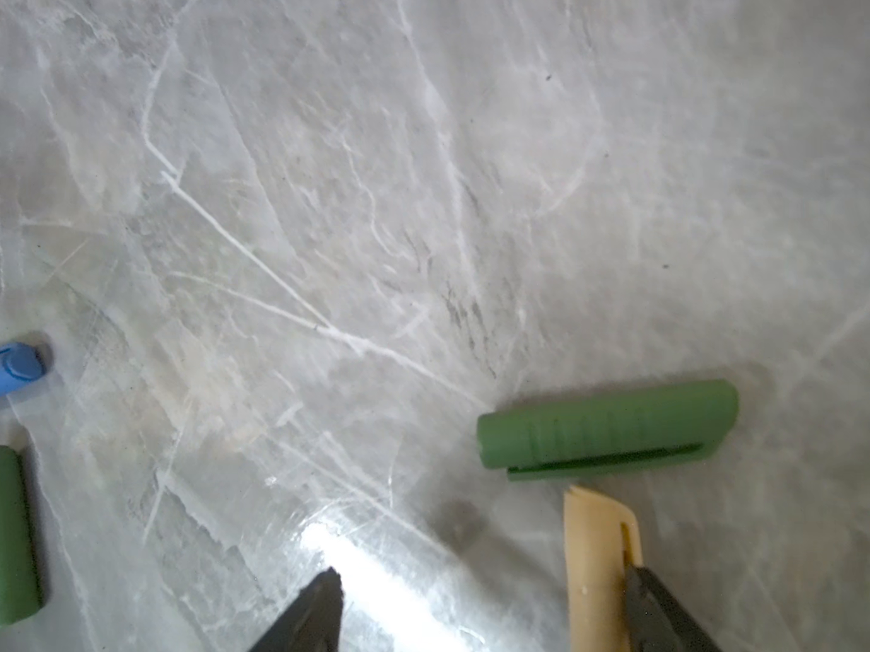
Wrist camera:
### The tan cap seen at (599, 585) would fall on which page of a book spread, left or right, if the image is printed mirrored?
Left.

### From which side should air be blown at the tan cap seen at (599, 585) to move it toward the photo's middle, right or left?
Right.

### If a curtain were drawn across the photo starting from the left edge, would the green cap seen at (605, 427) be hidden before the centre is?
No.

